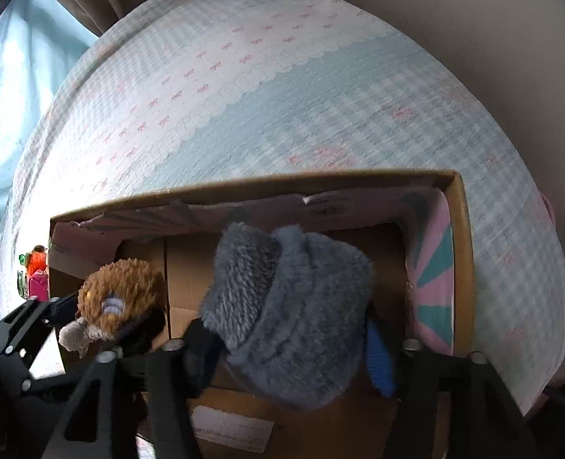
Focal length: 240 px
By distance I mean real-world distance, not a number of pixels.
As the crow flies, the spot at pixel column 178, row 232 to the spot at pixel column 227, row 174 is 3 inches.
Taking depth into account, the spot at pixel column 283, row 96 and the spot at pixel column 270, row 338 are 9 inches apart.
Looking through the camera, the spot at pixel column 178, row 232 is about 8 inches away.
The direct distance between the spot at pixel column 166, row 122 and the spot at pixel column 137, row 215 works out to 7 inches.
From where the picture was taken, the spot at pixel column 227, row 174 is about 9 inches away.
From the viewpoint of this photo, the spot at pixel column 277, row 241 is 4 inches away.
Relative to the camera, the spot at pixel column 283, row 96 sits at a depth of 9 inches.
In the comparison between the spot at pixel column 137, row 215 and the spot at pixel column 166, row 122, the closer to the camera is the spot at pixel column 137, row 215.
